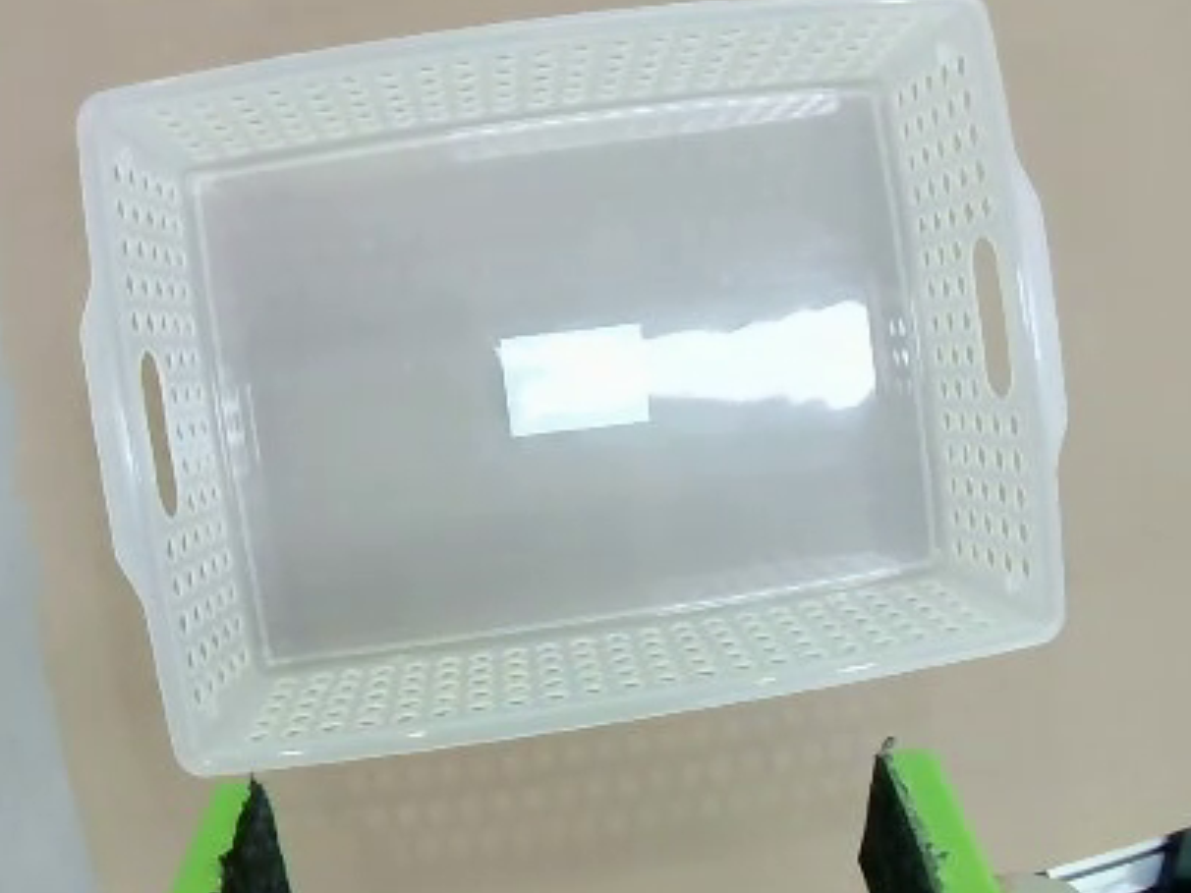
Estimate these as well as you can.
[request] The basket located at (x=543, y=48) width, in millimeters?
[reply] I'd say 213 millimeters.
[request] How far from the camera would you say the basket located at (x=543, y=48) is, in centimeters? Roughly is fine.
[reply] I'd say 31 centimeters.
